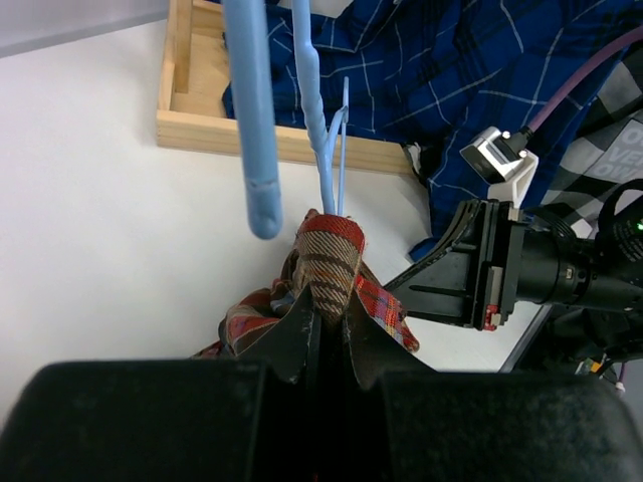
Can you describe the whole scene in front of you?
Your dark gripper is at the bottom of the view, with a bunched red plaid cloth just beyond it and light blue rods coming down from the top. A black robot arm with a small camera-like device reaches in from the right over a white table. Behind them are a light wooden frame, dark blue checked fabric and some black-and-white checked material.
How far off is the spot at (197, 297) from whoever took this picture? Tell me briefly.
I'd estimate 43 cm.
How far is the spot at (610, 126) from where the picture was taken? Tell me briefly.
39 cm, roughly.
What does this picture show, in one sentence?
A dark gripper is at a bunched red plaid cloth by light blue rods over a white table, with another robot arm on the right and dark blue checked fabric by a wooden frame.
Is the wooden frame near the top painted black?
No, it's a light, natural wood colour.
What distance separates the spot at (589, 265) from the camera? Tell me briefly.
It's roughly 29 cm from the lens.
Distance of the shirt at (333, 256) from the lens? Tell me briefly.
It's 12 cm away.
